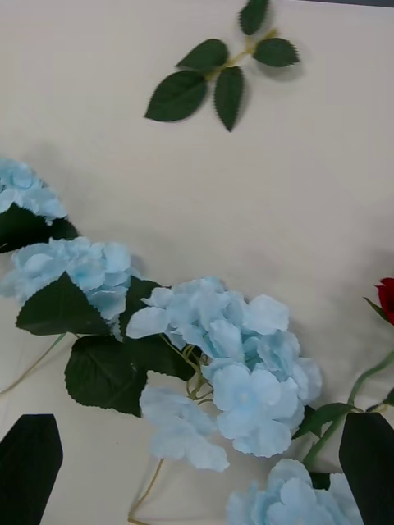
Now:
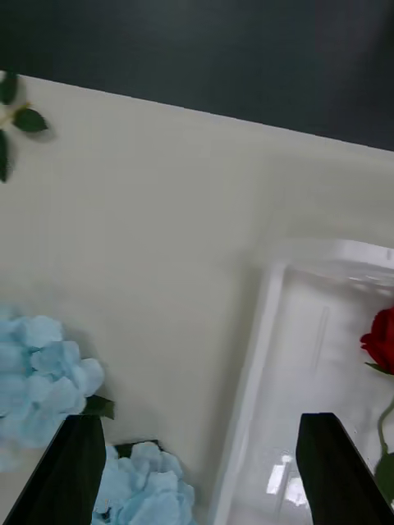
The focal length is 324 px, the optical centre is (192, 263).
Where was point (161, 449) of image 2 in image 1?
hidden
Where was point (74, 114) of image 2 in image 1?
[334, 41]
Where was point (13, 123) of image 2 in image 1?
[254, 56]
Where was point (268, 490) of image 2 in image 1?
out of view
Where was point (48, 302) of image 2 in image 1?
[260, 278]
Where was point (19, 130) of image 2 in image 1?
[259, 64]
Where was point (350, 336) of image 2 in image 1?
out of view
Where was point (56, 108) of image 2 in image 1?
[309, 35]
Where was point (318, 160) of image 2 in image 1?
out of view
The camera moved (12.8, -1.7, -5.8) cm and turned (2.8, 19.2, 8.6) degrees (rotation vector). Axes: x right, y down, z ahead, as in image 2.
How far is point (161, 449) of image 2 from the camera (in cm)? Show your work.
Match in image 1: hidden, so can't triangulate
Depth by eye ≈ 36.4 cm
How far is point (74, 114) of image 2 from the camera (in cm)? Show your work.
Match in image 1: (334, 41)
Lens distortion: small
With the camera's turn undone = (334, 41) rotated by (-2.8, -19.2, -8.6) degrees = (186, 68)
Shift in x = 186 - 74 = 112 px
Pixels from centre = 186 - 192 = -6 px
Depth = (focal length × move right - pixels from centre × move ahead) / shift = (324 × 12.8 - (-6) × (-5.8)) / 112 = (4147.2 - 34.8) / 112 = 4112.4 / 112 = 36.7 cm
